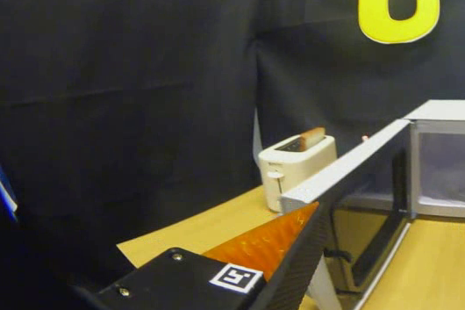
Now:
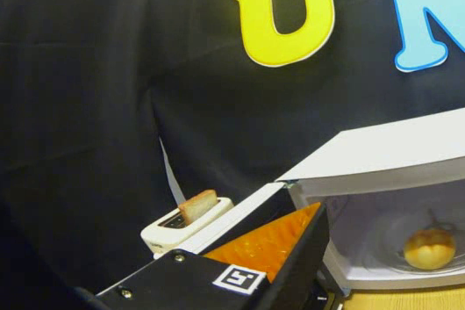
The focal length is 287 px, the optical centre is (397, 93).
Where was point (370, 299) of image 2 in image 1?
[429, 225]
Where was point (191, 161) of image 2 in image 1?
[286, 107]
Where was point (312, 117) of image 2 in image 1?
[405, 88]
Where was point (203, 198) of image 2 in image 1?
[316, 133]
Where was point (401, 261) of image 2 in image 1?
[459, 196]
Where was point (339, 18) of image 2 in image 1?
[441, 16]
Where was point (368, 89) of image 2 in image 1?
[453, 73]
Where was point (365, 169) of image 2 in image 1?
[462, 118]
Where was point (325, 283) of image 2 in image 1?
[403, 197]
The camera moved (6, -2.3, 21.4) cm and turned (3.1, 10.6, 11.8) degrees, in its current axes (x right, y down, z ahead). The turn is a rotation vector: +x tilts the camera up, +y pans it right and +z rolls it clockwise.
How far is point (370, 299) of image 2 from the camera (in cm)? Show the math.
In image 1: (429, 225)
Lens distortion: too large to triangulate
Depth by eye ≈ 30.3 cm
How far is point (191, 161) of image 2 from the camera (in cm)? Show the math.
In image 1: (286, 107)
Lens distortion: too large to triangulate
Depth by eye ≈ 69.4 cm
